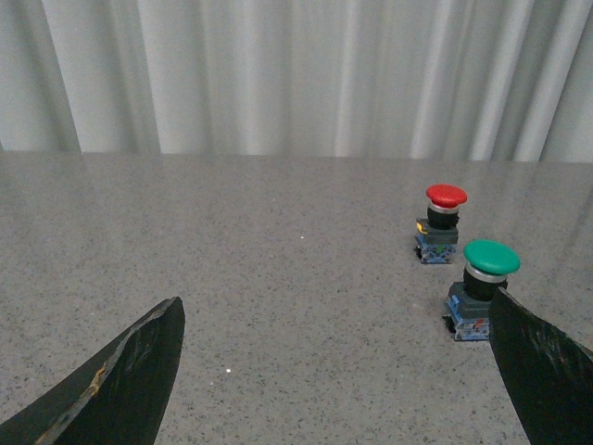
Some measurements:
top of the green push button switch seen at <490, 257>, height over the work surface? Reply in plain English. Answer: The top of the green push button switch seen at <490, 257> is 7.5 cm above the work surface.
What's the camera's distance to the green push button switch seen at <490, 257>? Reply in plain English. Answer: Seen from the camera, the green push button switch seen at <490, 257> lies at a depth of 26.1 cm.
